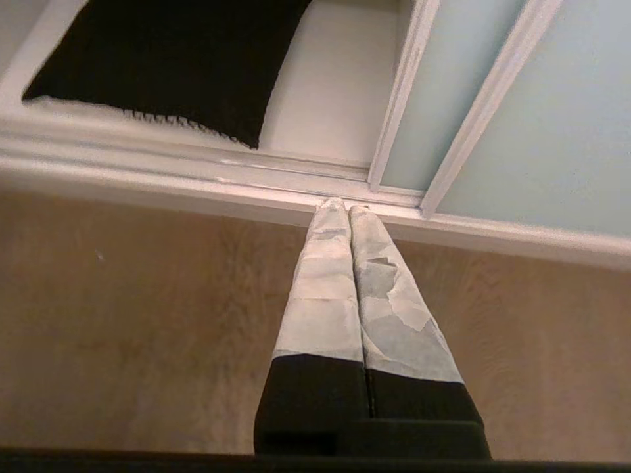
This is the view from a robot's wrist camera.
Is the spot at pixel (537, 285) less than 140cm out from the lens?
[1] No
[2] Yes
[2] Yes
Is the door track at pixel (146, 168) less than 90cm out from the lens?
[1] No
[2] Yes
[2] Yes
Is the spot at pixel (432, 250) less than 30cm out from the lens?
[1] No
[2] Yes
[1] No
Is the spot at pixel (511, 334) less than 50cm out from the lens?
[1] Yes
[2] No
[2] No
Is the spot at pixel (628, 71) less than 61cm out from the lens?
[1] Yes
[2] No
[1] Yes
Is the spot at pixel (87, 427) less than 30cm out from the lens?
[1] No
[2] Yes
[1] No
